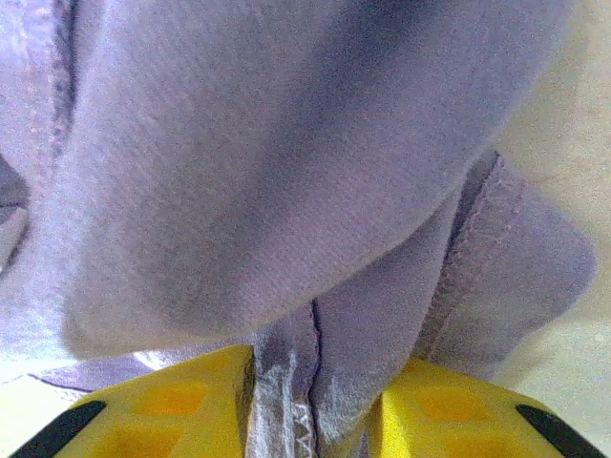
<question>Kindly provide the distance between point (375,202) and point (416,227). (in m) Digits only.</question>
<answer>0.009</answer>
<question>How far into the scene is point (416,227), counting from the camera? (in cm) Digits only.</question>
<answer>6.3</answer>
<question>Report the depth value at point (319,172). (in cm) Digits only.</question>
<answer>6.1</answer>
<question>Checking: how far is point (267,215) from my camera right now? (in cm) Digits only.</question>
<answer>6.4</answer>
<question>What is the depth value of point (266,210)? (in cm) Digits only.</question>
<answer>6.4</answer>
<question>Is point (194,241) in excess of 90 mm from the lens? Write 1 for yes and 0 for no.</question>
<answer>0</answer>
